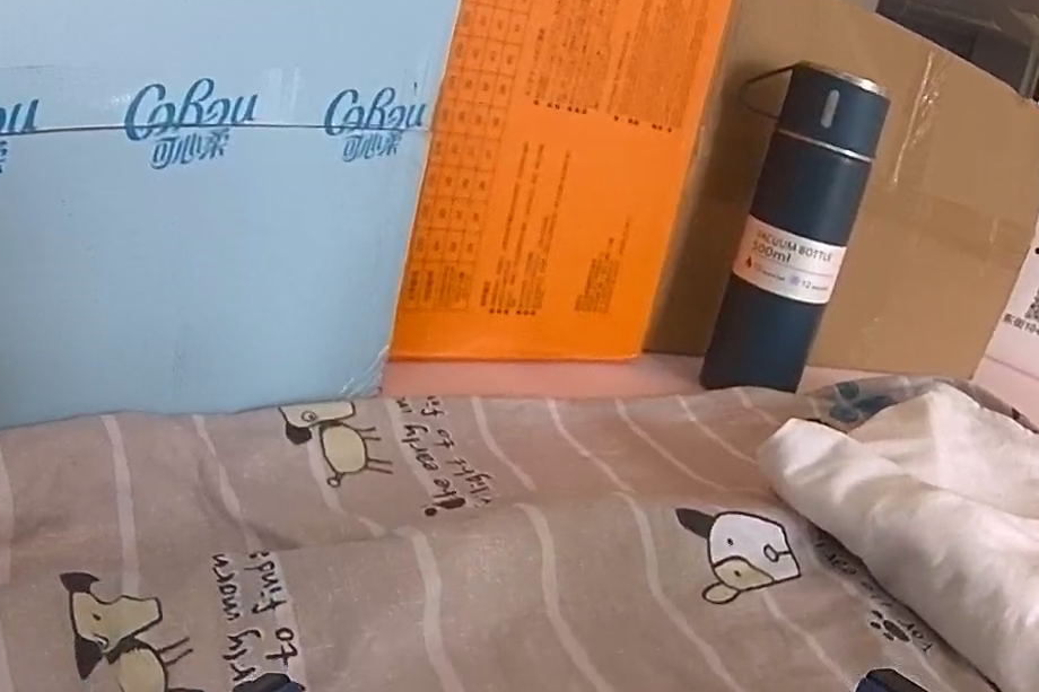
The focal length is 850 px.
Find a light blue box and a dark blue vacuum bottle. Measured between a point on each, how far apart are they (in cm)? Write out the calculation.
Light blue box: pixel (129, 7), depth ≈ 21.4 cm
Dark blue vacuum bottle: pixel (832, 119), depth ≈ 43.8 cm
Gap across the image ≈ 29.4 cm
Depth gap = 43.8 - 21.4 = 22.4 cm
Total distance = √(gap across the image² + depth gap²) = √(29.4² + 22.4²) = 37.0 cm
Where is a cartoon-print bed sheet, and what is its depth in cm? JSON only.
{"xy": [581, 664], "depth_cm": 25.9}
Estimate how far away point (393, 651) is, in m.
0.234
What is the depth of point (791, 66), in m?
0.486
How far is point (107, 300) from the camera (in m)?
0.260
